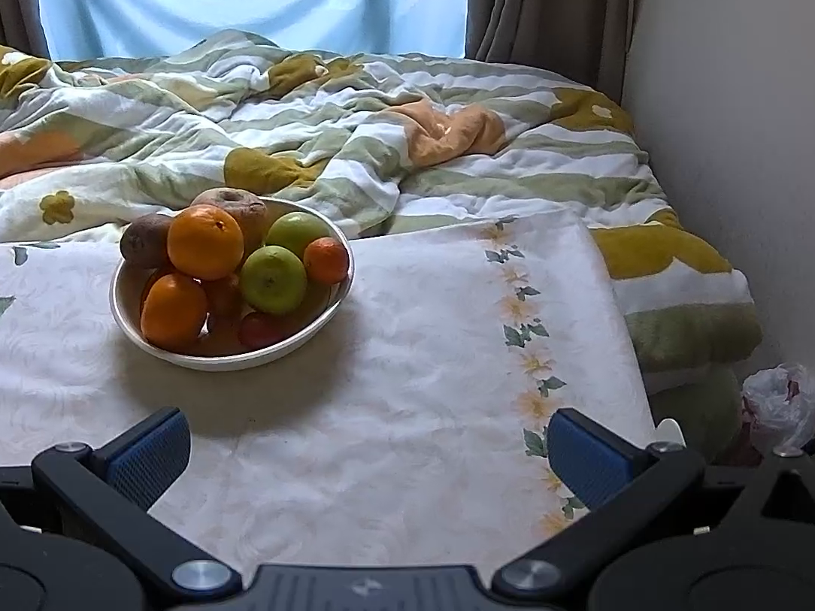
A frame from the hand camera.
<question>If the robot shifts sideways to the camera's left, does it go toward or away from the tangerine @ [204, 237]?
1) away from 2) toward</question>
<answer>2)</answer>
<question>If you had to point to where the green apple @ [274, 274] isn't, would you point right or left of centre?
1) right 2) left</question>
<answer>1)</answer>
